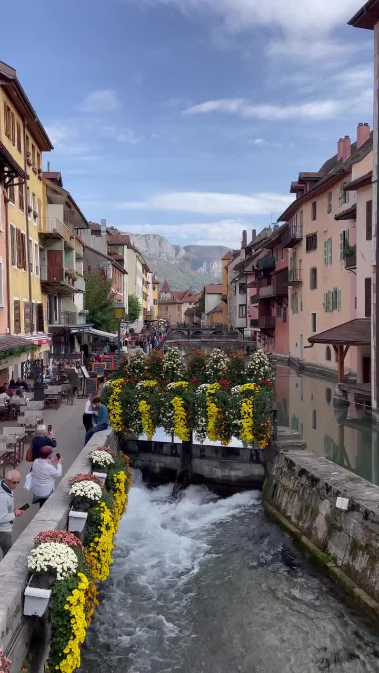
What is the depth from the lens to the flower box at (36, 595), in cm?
498.8
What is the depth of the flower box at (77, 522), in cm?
679.3
